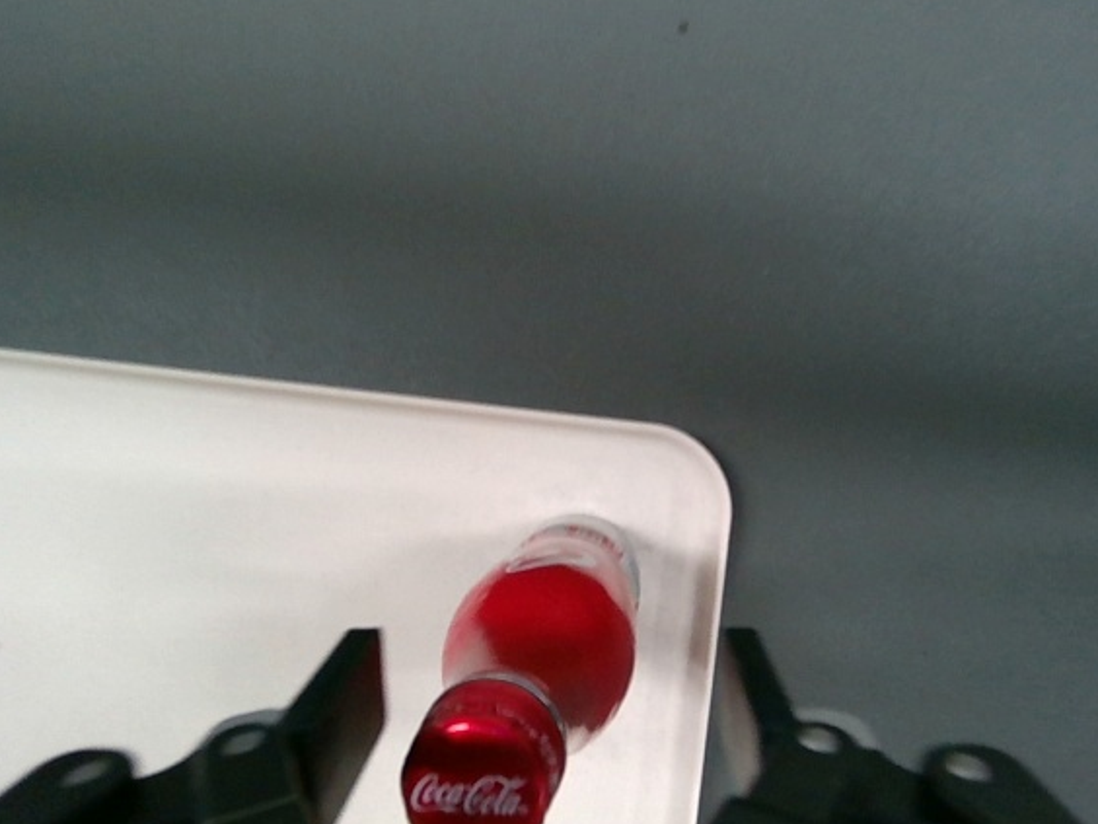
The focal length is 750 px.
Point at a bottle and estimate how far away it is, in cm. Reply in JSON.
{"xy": [542, 636], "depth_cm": 18.8}
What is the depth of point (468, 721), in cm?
14.2
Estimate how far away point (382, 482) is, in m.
0.328
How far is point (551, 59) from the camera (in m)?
0.335
